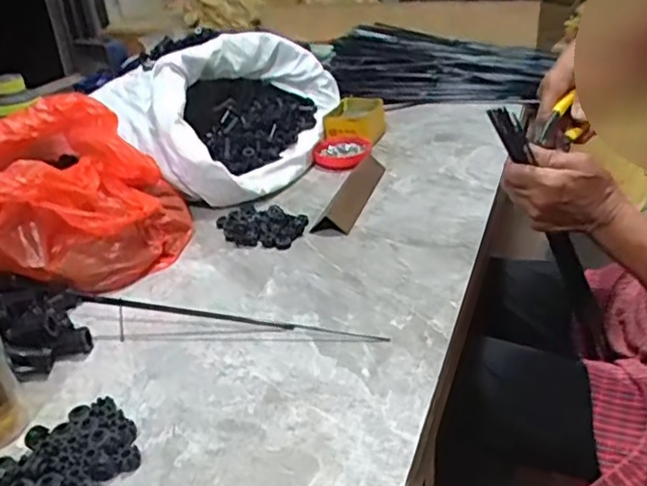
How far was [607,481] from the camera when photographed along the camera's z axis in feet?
2.18

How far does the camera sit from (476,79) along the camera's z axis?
1143mm

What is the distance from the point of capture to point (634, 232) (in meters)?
0.62

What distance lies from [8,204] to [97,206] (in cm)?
9.9

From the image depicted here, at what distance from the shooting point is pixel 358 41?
125.0 cm

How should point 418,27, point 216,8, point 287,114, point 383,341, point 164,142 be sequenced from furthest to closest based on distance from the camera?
point 216,8, point 418,27, point 287,114, point 164,142, point 383,341

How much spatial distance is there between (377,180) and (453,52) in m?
0.41

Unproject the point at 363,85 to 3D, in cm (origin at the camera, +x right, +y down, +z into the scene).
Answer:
(8.0, -31.6, 125.5)

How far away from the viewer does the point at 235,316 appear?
0.62m

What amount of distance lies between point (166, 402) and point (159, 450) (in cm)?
5.7

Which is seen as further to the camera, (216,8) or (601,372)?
(216,8)

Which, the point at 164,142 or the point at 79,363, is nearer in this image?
the point at 79,363

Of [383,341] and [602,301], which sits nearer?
[383,341]

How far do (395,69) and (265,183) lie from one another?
47.0cm

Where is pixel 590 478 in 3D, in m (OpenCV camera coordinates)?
(0.309, 0.272, 0.722)

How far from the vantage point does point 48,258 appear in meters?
0.66

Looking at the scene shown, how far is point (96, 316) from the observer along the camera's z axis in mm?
650

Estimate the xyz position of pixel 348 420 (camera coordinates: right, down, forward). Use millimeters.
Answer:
(20, 142, 500)

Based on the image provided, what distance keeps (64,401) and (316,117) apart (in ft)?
2.07

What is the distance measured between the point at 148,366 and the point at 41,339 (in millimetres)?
105

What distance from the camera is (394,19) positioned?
1.24m

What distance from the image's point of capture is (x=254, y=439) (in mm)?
491

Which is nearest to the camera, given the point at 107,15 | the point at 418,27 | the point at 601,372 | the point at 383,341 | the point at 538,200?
the point at 383,341
